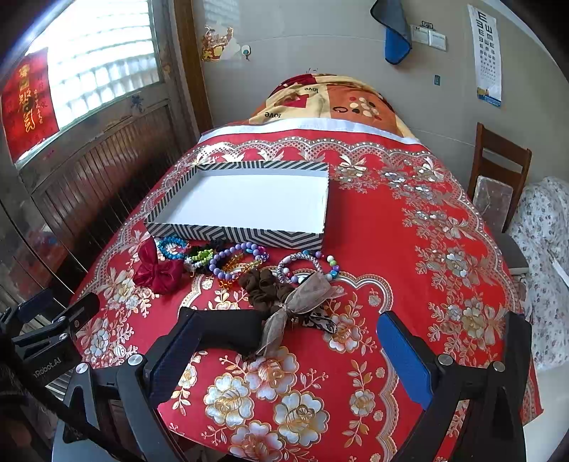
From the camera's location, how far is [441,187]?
0.427 m

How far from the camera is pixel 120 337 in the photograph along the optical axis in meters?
0.239

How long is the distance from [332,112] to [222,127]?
1.182 feet

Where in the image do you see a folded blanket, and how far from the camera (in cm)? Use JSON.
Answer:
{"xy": [333, 102], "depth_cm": 62.4}

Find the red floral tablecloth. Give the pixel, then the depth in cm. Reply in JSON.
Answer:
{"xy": [408, 255], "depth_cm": 30.2}

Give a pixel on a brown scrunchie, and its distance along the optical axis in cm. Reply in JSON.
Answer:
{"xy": [264, 289], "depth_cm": 26.5}

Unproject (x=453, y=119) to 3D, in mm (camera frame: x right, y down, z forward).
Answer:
(747, -593, 631)

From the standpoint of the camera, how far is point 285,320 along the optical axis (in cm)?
22.4

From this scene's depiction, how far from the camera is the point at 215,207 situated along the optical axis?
1.361 feet

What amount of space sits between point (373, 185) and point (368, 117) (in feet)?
1.040

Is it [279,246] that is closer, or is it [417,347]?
[417,347]

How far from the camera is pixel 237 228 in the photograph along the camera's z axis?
12.26 inches

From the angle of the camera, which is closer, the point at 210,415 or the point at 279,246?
the point at 210,415

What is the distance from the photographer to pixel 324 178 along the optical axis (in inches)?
17.85

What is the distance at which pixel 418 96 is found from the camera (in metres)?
0.616

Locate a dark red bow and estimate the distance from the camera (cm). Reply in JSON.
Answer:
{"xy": [157, 267], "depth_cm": 29.5}

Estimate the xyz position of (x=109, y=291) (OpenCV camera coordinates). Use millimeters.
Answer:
(-318, 70, 296)

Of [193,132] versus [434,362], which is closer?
[434,362]

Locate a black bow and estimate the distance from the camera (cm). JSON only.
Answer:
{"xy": [228, 330], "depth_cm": 21.2}

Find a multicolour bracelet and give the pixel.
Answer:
(306, 267)

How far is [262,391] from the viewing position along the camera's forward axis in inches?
7.78

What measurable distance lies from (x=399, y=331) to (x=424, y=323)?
0.195 metres

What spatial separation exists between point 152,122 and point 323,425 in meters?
0.912
